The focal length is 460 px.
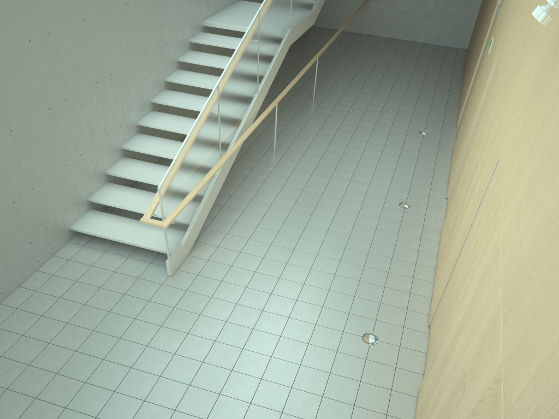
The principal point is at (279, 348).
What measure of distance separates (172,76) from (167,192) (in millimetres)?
3440

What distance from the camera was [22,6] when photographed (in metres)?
4.53

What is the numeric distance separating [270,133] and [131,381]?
20.1ft

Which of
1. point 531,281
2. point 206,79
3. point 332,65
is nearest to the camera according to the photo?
point 531,281

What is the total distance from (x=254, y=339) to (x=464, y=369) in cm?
257

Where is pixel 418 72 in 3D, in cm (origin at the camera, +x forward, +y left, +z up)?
(1163, -350, 691)

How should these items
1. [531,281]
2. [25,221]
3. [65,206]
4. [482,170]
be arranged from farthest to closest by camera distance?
[65,206] → [25,221] → [482,170] → [531,281]

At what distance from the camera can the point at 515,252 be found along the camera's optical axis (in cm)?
259

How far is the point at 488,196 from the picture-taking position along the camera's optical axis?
13.2 ft

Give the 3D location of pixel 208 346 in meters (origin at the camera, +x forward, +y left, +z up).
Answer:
(5.00, 0.76, 0.02)

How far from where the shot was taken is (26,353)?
15.7 ft

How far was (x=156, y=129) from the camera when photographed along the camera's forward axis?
7.42m

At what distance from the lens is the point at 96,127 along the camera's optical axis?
6.04 m

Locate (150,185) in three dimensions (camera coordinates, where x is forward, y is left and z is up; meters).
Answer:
(7.19, 1.99, 2.52)

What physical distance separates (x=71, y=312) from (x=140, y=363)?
115cm

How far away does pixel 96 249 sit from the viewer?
237 inches

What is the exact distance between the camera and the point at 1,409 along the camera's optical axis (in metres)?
4.31

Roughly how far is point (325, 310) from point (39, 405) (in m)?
3.17

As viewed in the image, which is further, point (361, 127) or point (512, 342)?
point (361, 127)

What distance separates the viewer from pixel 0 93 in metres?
4.55

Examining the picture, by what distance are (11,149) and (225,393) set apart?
11.2 feet

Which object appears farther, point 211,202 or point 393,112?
point 393,112

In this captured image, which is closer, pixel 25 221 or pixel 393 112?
pixel 25 221
